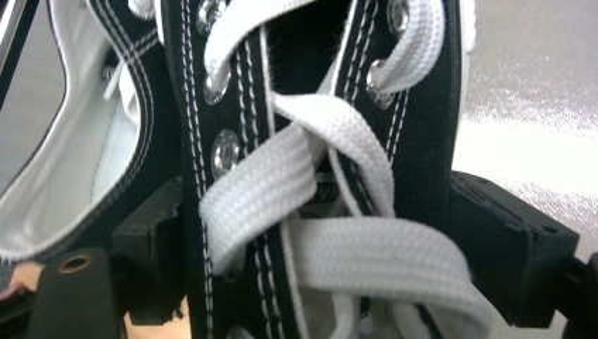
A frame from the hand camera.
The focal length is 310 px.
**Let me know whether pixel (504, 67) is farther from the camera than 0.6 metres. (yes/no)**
No.

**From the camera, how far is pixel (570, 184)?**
Around 0.290 metres.

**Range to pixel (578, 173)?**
Around 0.289 metres.

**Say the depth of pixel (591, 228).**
Around 0.280 metres.

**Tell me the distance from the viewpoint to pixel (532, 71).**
Around 0.309 metres.

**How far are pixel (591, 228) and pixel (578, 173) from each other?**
Around 0.051 metres.

